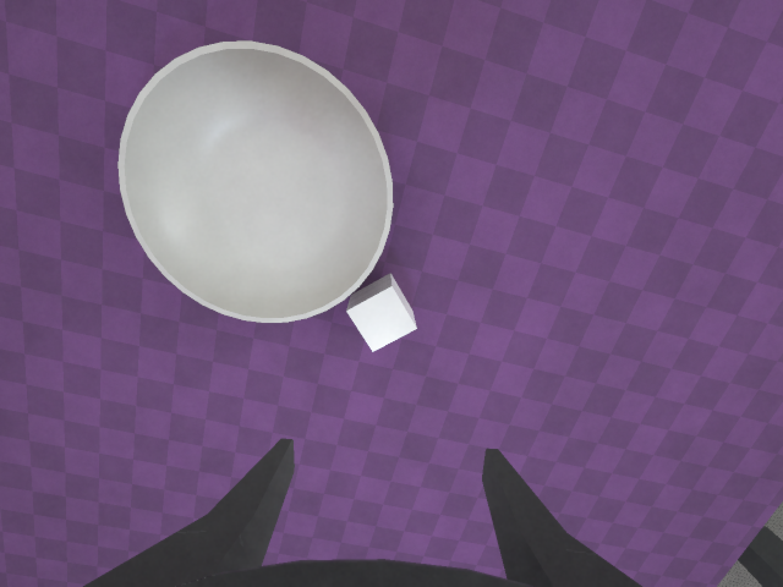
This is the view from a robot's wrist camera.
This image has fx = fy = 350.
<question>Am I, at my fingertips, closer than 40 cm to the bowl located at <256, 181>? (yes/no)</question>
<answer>yes</answer>
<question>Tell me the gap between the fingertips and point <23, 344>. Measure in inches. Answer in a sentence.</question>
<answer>The gap from the gripper tips to point <23, 344> is around 11.2 in.</answer>
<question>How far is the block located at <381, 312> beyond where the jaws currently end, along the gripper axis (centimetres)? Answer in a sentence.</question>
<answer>The approach depth from the fingertips to the block located at <381, 312> is about 11.0 cm.</answer>
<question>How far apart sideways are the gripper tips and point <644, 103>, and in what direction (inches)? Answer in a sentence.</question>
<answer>The horizontal offset in the image from the tool tip to point <644, 103> is 5.6 in to the right.</answer>
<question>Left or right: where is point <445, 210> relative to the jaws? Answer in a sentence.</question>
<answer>With the gripper as reference, point <445, 210> sits to the right.</answer>
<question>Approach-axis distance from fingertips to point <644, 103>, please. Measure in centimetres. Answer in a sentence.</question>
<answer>Point <644, 103> lies ahead of the gripper tips, along the gripper axis, by 14.3 cm.</answer>
